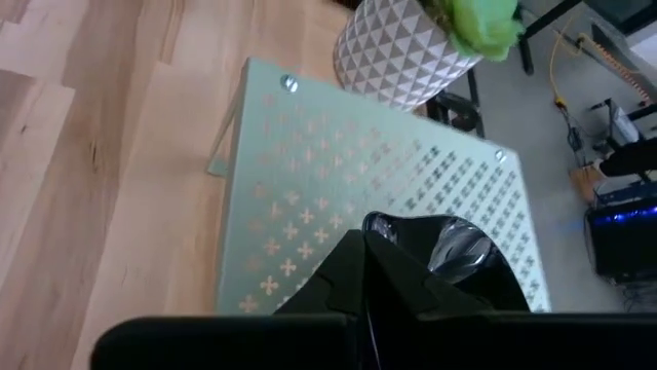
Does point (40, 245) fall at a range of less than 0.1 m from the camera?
nope
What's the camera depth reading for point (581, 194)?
2.34 m
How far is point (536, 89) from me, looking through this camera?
2.52 m
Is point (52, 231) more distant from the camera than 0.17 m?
yep
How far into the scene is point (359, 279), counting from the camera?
0.07 m
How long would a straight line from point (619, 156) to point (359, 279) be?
2.90 m
